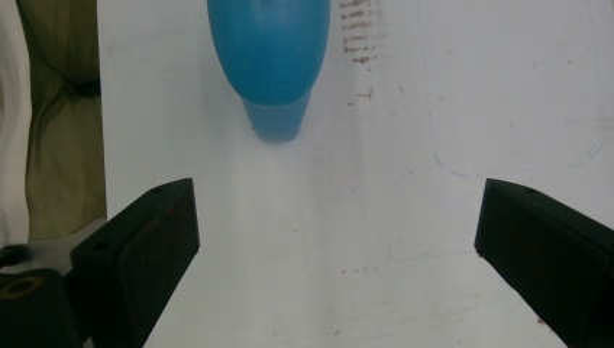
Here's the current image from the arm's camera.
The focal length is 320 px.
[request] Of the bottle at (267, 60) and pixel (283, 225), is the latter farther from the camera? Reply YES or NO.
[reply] YES
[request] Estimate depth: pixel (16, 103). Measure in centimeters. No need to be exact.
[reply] about 33 cm
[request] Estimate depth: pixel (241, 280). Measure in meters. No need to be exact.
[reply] about 0.28 m
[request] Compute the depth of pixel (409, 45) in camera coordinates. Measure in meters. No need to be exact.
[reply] about 0.30 m
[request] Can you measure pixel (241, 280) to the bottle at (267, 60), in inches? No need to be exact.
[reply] about 8 in
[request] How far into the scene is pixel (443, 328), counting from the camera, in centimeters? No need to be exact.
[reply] about 29 cm
